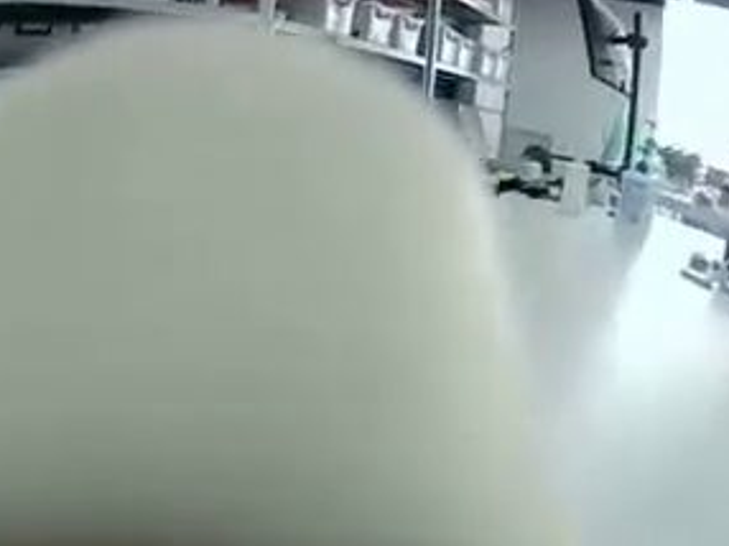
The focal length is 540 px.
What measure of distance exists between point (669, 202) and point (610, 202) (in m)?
1.811

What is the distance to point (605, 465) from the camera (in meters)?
0.302

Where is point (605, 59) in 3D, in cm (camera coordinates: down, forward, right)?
(-75.4, 173.5, 92.7)

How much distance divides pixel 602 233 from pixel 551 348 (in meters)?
0.695

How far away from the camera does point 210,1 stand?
2.105m

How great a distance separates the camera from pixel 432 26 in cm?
321.1

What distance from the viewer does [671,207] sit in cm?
280.3

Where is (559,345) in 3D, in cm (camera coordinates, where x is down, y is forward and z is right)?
(6.4, 46.9, 18.2)

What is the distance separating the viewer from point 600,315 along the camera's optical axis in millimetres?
569

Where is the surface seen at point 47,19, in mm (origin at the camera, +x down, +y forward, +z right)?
(-1144, 1866, -1316)

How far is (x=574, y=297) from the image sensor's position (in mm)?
610

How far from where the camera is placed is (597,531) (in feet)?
0.801

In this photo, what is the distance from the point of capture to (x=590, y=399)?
382mm

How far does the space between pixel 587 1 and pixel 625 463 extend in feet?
6.088

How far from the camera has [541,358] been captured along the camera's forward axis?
43.7 cm

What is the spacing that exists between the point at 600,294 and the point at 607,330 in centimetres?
12.4
